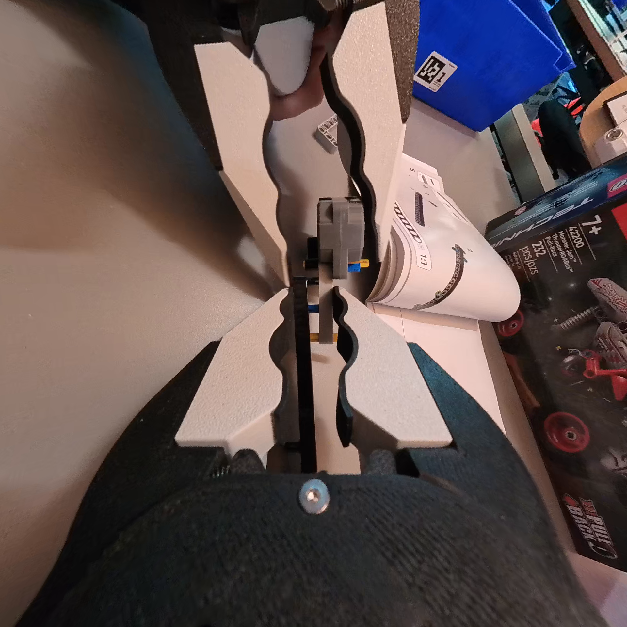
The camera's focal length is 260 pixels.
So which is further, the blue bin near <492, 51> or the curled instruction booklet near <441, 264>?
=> Between the blue bin near <492, 51> and the curled instruction booklet near <441, 264>, the object deeper in the scene is the blue bin.
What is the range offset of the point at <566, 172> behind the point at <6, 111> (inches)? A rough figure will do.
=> The depth of the point at <566, 172> exceeds that of the point at <6, 111> by 65 inches.
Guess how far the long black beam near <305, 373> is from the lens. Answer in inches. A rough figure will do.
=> The z-distance from the camera to the long black beam near <305, 373> is 5 inches.
